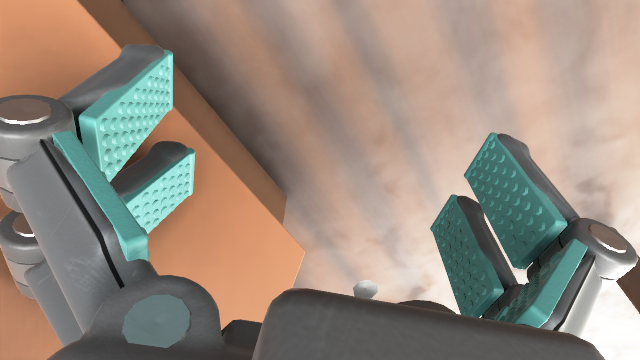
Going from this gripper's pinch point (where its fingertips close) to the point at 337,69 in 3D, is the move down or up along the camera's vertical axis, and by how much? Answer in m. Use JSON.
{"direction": "up", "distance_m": 0.051}

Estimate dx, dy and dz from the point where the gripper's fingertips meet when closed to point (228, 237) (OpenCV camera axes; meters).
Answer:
(-0.041, 0.034, 0.023)

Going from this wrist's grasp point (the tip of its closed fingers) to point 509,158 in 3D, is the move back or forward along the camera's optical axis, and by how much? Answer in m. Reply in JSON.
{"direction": "back", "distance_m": 0.019}

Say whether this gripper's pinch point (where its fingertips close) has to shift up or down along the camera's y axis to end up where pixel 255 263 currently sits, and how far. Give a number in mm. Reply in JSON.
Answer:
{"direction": "down", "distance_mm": 48}

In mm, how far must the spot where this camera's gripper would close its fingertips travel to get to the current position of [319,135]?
89

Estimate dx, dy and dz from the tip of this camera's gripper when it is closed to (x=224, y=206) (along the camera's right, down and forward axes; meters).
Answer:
(-0.043, 0.021, 0.025)

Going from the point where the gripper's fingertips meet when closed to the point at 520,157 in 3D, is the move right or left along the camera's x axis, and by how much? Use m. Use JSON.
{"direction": "right", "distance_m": 0.064}

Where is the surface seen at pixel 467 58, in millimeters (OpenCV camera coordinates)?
(78, -64, 192)

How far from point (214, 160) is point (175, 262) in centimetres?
4.8

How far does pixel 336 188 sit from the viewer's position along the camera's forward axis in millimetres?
248

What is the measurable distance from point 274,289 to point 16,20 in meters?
0.140

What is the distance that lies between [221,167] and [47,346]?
3.45 inches

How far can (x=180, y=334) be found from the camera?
1.82 inches

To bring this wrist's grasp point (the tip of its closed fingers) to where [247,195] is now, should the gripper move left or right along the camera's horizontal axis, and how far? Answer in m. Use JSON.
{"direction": "left", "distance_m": 0.036}

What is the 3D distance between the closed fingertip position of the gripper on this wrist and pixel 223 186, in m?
0.053

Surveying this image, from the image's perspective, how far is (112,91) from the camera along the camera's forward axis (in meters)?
0.088

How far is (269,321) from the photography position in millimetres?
28

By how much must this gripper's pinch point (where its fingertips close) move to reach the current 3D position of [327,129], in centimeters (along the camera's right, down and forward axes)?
(0.4, -2.1, 8.5)

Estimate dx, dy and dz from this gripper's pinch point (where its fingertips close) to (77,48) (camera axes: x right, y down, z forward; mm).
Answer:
(-83, -35, -13)

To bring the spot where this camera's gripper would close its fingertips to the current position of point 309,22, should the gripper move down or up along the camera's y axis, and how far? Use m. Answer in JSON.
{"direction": "up", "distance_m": 0.070}
